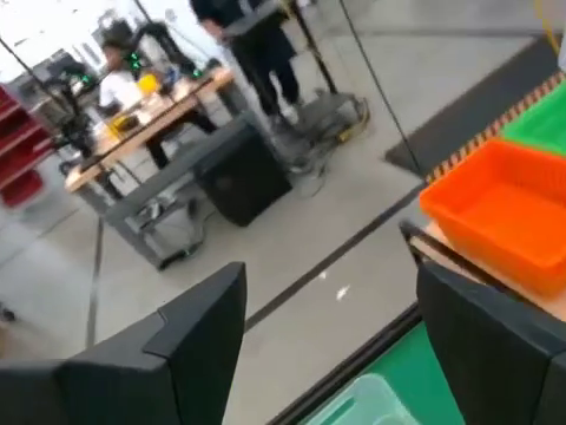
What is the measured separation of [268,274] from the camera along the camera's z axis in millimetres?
2074

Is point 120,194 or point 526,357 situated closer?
point 526,357

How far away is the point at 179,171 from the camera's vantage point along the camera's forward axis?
2.540 meters

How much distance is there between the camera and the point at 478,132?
2.102m

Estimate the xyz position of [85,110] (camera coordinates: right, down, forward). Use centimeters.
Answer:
(-139.6, -72.2, 275.8)

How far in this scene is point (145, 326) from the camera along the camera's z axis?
0.230 feet

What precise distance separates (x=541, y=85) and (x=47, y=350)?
11.694 feet

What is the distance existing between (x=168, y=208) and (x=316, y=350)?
1.713m

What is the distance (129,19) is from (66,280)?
215.2 cm

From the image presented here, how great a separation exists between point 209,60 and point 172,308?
271.6cm

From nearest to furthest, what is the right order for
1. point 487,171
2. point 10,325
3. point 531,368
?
point 531,368 → point 487,171 → point 10,325

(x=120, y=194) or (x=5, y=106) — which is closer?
(x=120, y=194)

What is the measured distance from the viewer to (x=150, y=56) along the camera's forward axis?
8.546 ft

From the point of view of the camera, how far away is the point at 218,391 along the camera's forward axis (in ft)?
0.266

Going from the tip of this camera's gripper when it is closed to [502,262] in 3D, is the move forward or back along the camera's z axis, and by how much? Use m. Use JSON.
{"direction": "forward", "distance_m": 0.228}

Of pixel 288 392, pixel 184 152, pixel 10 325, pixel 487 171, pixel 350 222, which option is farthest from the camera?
pixel 10 325

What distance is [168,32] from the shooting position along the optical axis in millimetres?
2555

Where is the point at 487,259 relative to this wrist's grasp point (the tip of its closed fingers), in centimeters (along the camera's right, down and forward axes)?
(18.0, 2.4, 24.5)

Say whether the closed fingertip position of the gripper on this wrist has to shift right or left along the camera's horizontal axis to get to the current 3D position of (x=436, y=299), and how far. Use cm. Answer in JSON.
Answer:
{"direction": "right", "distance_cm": 2.3}

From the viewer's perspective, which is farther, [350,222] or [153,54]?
[153,54]

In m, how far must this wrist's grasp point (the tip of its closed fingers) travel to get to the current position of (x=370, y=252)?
1.774

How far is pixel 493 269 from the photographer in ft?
1.172

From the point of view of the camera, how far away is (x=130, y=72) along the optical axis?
2.542 meters

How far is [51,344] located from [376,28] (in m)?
4.258

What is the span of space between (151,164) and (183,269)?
0.922 meters

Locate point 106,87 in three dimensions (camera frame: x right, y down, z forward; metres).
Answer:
(-1.166, -0.825, 2.578)

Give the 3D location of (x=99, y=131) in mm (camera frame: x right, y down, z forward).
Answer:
(-1258, -555, 2676)
